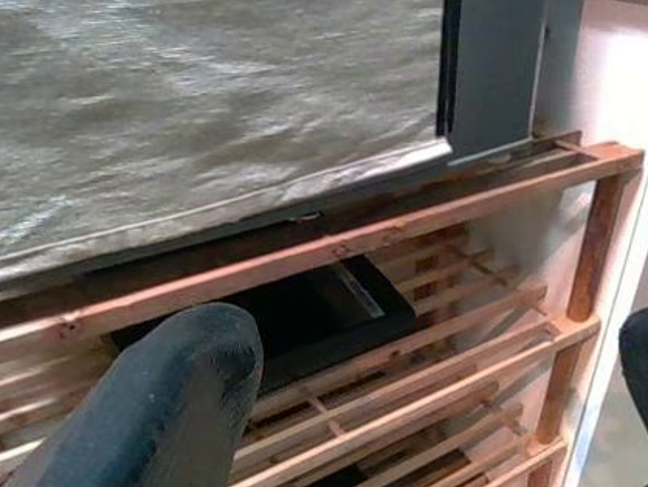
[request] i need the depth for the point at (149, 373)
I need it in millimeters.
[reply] Approximately 74 mm.
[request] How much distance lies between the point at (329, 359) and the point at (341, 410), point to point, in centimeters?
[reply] They're about 4.5 cm apart.
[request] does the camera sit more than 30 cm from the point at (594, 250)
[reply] yes
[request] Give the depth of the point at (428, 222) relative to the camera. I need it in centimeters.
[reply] Approximately 47.0 cm.
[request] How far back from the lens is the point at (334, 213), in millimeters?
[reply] Looks like 458 mm.
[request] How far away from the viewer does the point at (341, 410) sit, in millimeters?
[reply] Close to 534 mm.
